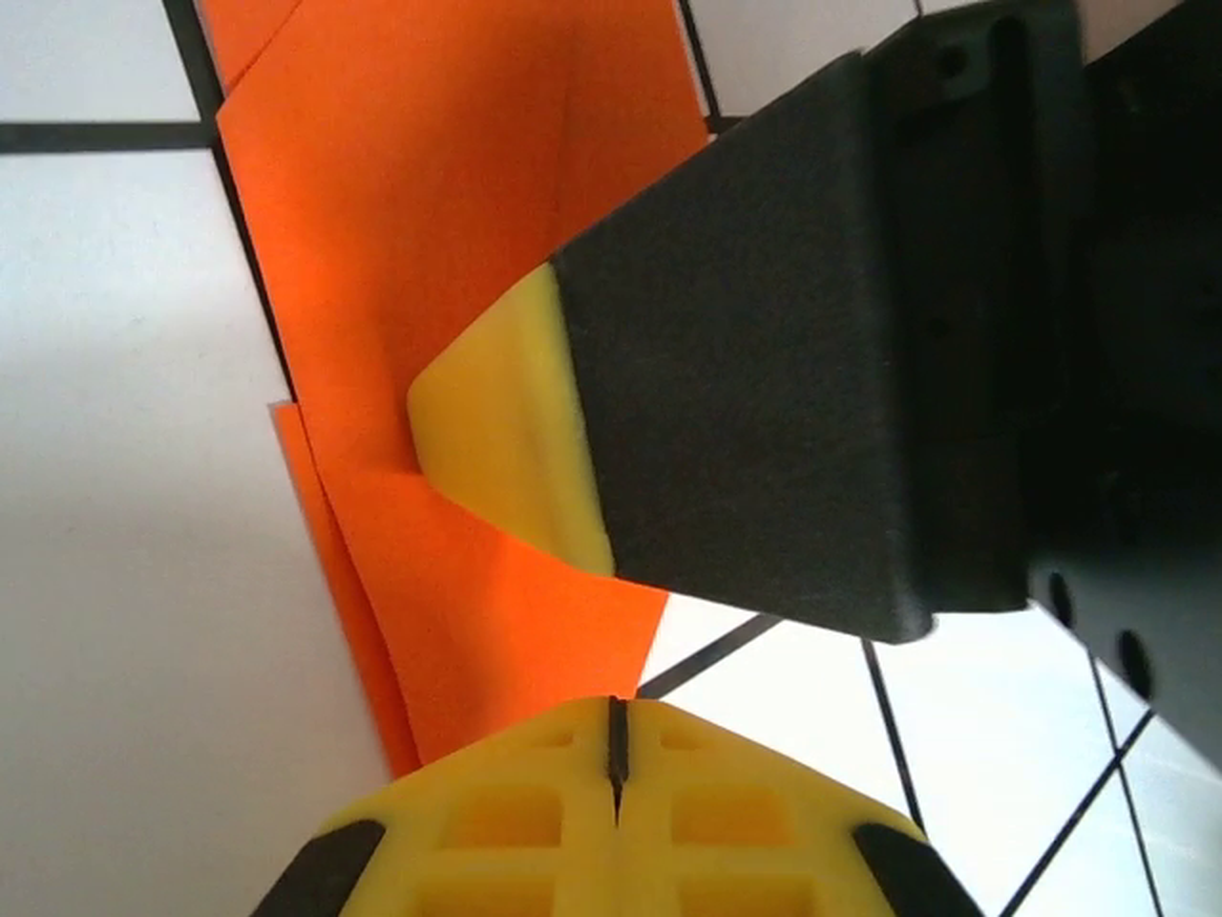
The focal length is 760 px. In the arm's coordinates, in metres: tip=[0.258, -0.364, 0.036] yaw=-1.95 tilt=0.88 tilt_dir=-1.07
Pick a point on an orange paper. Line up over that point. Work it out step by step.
Orange paper: pixel (422, 148)
Spot straight below the gripper: (509, 711)
Gap right in the picture: about -0.018 m
Gap up in the picture: about 0.086 m
Picture right, in the arm's axes = (cos(yaw), sin(yaw)) = (cos(-1.95), sin(-1.95)) = (-0.370, -0.929)
Picture up, in the arm's axes = (-sin(yaw), cos(yaw)) = (0.929, -0.370)
Move = gap right * picture right + gap up * picture up = -0.018 * (-0.370, -0.929) + 0.086 * (0.929, -0.370) = (0.087, -0.015) m
New position = tip + move = (0.258, -0.364) + (0.087, -0.015) = (0.345, -0.379) m
Length of the move = sqrt(0.087^2 + (-0.015)^2) = 0.088 m
Lined up already (within 0.02 m)? 0.088 >= 0.02, so no
